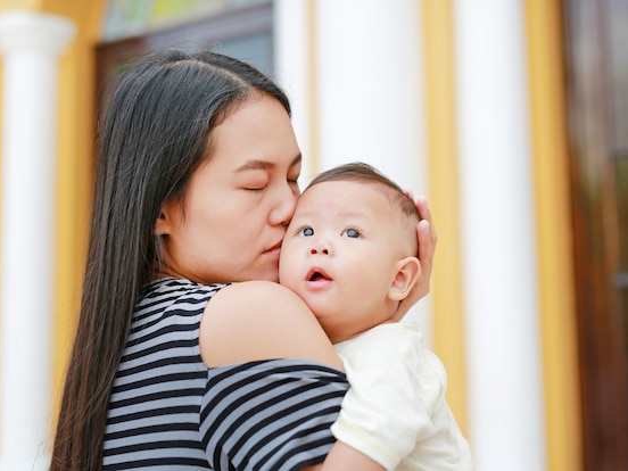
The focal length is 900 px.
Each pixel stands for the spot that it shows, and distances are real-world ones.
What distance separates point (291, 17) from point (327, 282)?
2.59 m

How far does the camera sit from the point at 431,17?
3.50 meters

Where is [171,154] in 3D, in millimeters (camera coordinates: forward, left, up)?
(1277, 202, 115)

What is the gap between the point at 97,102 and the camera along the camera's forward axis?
190 inches

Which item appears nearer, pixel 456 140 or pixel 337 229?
pixel 337 229

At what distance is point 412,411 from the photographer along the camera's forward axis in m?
1.11

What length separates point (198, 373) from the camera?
44.2 inches

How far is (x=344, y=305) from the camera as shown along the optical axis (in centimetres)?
124

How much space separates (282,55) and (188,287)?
2.52 meters

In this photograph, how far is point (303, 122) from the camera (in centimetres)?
352

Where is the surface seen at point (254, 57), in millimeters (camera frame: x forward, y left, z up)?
(4379, 290, 864)

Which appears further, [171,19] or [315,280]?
[171,19]

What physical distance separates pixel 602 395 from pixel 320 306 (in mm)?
2339

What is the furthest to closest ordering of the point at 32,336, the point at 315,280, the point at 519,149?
the point at 32,336 > the point at 519,149 > the point at 315,280

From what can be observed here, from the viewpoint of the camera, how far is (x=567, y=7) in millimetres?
3450

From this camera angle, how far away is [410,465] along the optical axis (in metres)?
1.20

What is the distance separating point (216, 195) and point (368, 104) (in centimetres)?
191

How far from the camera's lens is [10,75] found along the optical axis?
15.0ft

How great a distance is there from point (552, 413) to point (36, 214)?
261 cm

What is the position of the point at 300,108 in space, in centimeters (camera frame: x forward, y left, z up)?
(353, 5, 50)

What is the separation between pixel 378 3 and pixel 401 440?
2.35m

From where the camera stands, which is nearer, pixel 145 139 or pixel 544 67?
pixel 145 139

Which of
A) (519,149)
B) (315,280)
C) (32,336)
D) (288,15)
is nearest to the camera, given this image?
(315,280)
